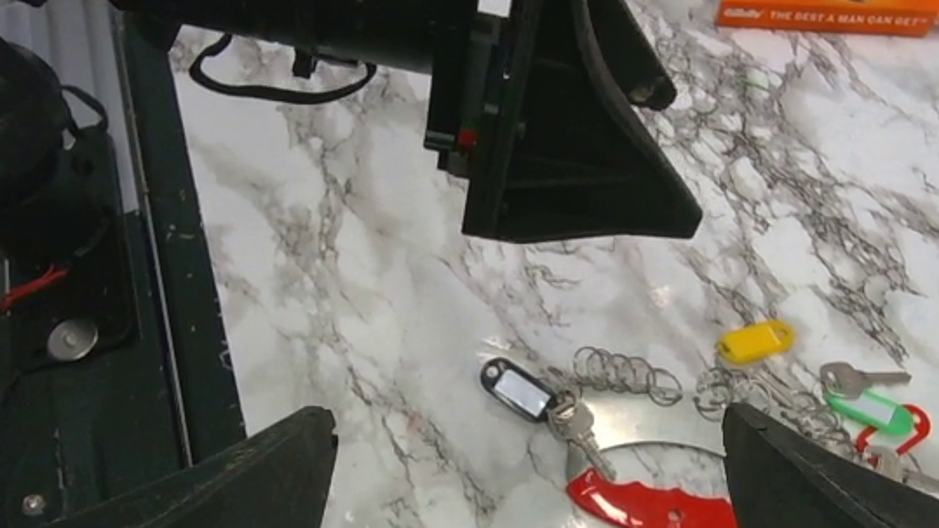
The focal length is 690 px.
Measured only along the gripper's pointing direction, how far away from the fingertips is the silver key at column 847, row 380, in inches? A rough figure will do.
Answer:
Roughly 6in ahead of the tips.
